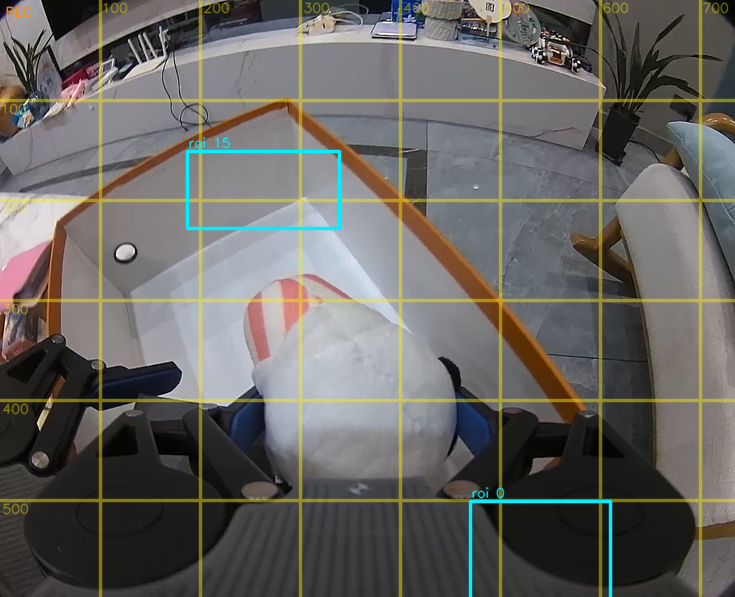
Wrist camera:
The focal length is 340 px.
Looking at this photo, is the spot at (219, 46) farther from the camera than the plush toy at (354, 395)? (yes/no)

yes

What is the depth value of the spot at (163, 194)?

0.231 m from the camera.

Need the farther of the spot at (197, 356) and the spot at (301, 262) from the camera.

That would be the spot at (301, 262).

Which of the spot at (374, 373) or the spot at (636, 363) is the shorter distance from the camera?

I'd say the spot at (374, 373).

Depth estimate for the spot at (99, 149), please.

Maybe 1.216 m.

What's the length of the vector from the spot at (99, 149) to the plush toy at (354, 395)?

Close to 1.928 m.

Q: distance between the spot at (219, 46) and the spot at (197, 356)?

approx 1.353 m

